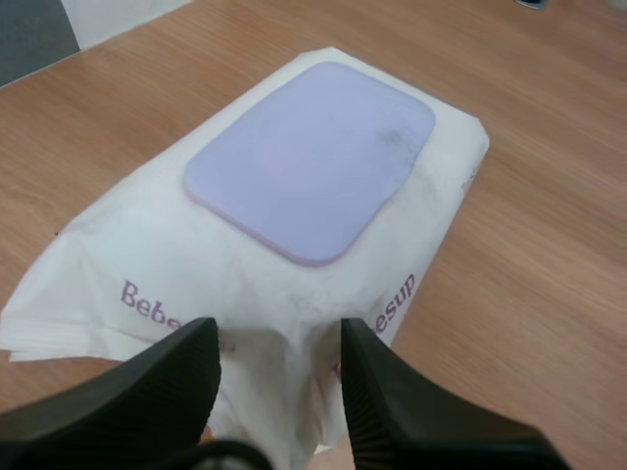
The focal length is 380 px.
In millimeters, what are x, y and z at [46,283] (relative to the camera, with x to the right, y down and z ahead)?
(-89, 16, 123)

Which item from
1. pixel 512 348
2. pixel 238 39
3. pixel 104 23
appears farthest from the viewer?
pixel 238 39

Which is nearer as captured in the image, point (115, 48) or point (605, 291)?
point (605, 291)

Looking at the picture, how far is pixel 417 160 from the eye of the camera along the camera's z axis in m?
0.159

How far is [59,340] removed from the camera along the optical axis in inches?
4.90

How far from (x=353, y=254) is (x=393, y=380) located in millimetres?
58

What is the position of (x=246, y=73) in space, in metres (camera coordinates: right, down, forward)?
(-0.056, -0.122, 0.288)

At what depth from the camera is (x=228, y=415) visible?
0.407 ft

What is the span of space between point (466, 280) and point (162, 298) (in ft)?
0.578

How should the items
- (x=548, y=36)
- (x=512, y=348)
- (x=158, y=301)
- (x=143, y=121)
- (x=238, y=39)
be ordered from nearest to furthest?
(x=158, y=301), (x=512, y=348), (x=143, y=121), (x=238, y=39), (x=548, y=36)

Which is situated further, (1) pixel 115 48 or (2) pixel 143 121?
(1) pixel 115 48

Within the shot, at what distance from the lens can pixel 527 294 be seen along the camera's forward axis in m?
0.233

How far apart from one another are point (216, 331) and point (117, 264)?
0.130 feet

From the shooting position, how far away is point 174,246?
0.123m

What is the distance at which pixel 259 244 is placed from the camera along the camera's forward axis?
128 millimetres

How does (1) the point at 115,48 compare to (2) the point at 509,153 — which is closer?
(1) the point at 115,48

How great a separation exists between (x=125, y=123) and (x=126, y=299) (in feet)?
0.526

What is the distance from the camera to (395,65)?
0.335 meters

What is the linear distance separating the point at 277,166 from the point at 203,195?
0.031 metres

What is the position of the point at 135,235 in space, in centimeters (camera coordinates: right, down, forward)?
(-6.1, 0.0, 12.5)

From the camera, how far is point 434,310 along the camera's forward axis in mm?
214

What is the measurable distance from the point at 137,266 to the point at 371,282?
0.077 m

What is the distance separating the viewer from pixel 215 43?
30.0 cm
